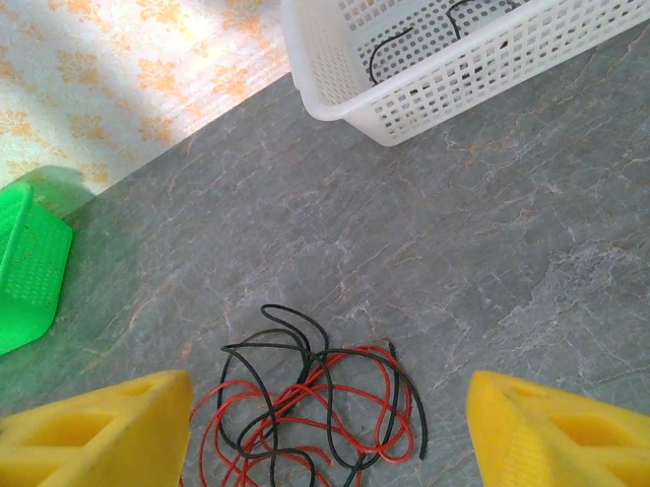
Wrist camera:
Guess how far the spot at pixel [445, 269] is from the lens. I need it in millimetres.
It's 328 mm away.

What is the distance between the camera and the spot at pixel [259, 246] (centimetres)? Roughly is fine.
Its depth is about 44 cm.

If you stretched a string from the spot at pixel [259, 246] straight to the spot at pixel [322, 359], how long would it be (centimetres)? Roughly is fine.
About 16 cm apart.

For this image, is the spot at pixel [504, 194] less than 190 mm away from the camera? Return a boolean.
False

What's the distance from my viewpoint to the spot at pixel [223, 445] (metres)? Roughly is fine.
Roughly 0.36 m from the viewpoint.

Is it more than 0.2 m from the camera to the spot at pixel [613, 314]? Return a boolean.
True

